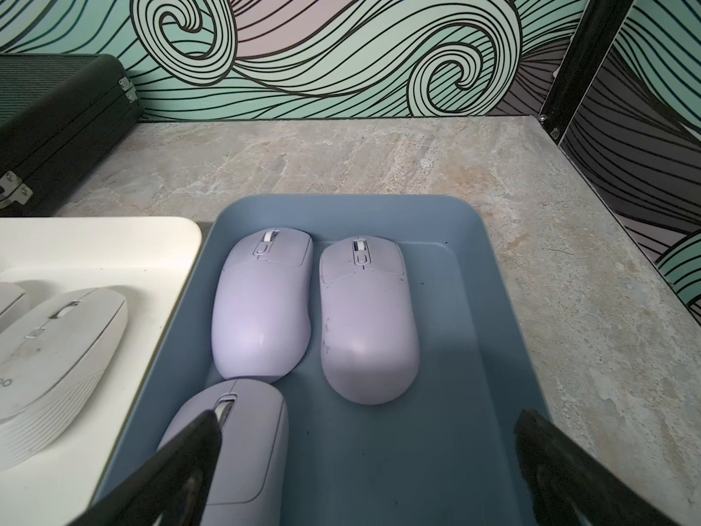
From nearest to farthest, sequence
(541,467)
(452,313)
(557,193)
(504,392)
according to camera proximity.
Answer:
(541,467) → (504,392) → (452,313) → (557,193)

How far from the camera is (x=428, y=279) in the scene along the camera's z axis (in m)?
0.230

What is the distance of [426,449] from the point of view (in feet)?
0.522

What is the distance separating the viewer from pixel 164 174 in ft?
1.020

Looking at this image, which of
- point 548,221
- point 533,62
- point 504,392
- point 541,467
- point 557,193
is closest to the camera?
point 541,467

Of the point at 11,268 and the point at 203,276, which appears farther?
the point at 11,268

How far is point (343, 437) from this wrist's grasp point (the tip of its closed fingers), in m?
0.078

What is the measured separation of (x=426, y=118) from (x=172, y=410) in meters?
0.392

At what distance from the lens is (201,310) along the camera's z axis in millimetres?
181

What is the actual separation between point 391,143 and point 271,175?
0.148 meters

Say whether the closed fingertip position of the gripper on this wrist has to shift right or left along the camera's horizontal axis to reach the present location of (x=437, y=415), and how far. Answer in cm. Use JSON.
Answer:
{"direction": "right", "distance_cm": 4.7}

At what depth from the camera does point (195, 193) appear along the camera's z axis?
0.966 feet

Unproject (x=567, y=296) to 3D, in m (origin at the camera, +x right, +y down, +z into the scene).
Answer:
(0.172, 0.024, 0.229)

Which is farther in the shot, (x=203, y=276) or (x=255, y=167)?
(x=255, y=167)

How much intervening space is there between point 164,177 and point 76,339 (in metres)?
0.191

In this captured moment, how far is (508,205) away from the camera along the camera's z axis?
0.293 metres

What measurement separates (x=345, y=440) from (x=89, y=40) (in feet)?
1.637

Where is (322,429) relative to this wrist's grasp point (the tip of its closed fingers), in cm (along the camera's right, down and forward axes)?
(-1.9, 3.6, 6.9)

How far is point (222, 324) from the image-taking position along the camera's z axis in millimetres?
175

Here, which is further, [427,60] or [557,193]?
[427,60]

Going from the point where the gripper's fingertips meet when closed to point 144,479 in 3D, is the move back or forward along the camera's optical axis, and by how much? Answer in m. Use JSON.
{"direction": "back", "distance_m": 0.026}

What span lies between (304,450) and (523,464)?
0.107 m

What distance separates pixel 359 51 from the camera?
37.0 centimetres

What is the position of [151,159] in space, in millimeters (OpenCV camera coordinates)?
(-215, -105, 326)

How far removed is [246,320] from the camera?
17.4 centimetres

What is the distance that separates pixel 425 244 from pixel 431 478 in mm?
157

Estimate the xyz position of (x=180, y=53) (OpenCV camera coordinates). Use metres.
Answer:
(-0.211, -0.243, 0.372)
